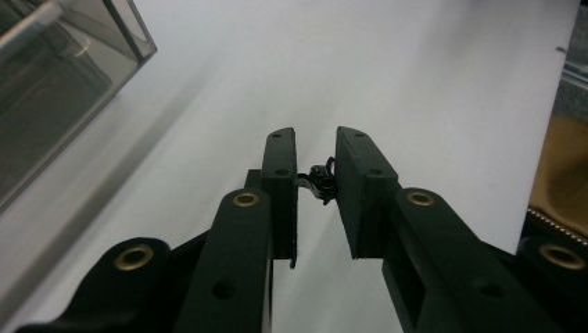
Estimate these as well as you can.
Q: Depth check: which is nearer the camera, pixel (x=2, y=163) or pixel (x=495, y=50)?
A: pixel (x=2, y=163)
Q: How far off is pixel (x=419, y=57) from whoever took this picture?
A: about 186 millimeters
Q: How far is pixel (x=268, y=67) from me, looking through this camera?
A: about 183 millimeters
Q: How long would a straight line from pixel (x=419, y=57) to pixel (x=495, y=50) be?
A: about 50 millimeters
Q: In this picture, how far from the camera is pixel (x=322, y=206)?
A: about 151 millimeters
